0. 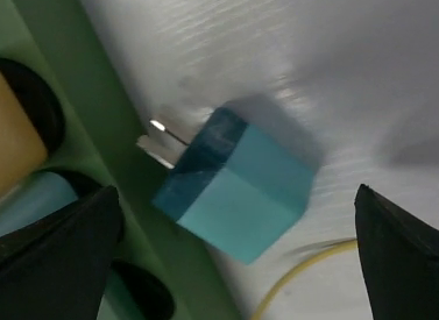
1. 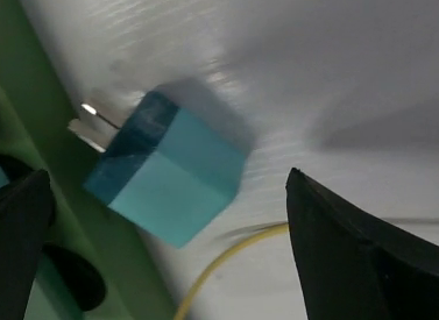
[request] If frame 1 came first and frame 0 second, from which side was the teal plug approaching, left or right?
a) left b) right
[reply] a
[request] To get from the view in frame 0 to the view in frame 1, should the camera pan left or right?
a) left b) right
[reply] b
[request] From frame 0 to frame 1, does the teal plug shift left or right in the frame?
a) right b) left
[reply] b
